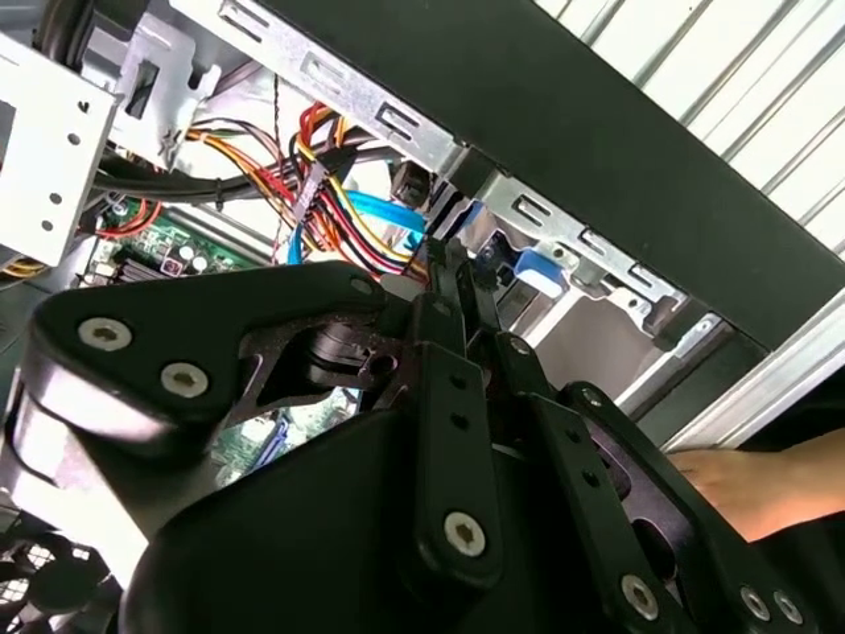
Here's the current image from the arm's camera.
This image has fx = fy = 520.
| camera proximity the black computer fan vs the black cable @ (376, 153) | the black cable |
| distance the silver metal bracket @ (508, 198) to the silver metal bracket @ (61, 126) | 0.128 m |
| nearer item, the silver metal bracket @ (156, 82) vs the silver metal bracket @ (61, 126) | the silver metal bracket @ (61, 126) |
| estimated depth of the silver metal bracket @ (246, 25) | 0.128 m |
